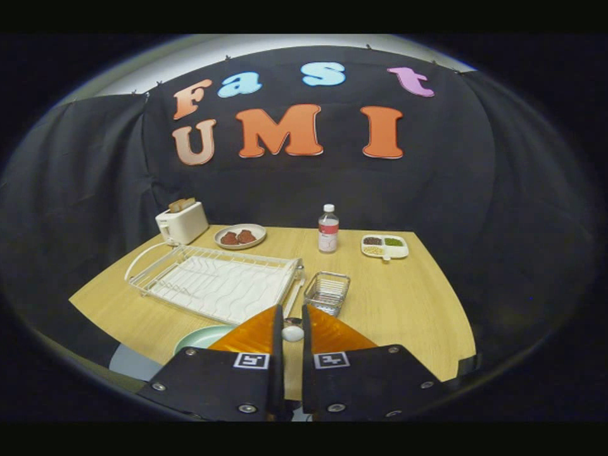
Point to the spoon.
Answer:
(292, 332)

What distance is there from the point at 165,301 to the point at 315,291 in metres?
0.368

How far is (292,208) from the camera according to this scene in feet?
2.651

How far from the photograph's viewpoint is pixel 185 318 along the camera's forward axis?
0.362 metres

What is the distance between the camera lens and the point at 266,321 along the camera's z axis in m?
0.115

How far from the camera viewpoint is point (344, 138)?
0.653 m

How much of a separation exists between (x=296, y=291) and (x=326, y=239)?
0.215m

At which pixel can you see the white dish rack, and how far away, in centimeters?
[214,282], 49.1 centimeters

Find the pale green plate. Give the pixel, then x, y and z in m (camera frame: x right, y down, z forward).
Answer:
(199, 337), at (-0.194, 0.239, 0.305)

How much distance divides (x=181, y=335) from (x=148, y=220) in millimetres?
937

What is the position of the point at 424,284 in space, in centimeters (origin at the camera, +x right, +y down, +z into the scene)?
(31.9, 16.3, 46.3)

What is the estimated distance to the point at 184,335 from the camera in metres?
0.319

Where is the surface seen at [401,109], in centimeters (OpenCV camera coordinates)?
(35.6, -48.0, 56.2)

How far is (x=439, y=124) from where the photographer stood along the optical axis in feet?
1.808

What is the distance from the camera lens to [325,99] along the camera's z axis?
598mm

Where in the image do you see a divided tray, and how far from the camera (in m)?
(384, 247), 0.626 m

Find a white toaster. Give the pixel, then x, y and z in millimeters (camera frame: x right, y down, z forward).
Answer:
(182,223), at (-433, -24, 651)

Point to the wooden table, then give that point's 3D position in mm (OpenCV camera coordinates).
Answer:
[407, 310], at (233, 204, 384)

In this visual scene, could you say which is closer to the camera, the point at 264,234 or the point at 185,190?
the point at 264,234

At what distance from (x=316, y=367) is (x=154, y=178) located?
3.977 ft

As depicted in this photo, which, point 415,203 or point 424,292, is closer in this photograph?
point 424,292

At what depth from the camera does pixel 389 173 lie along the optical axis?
677 mm
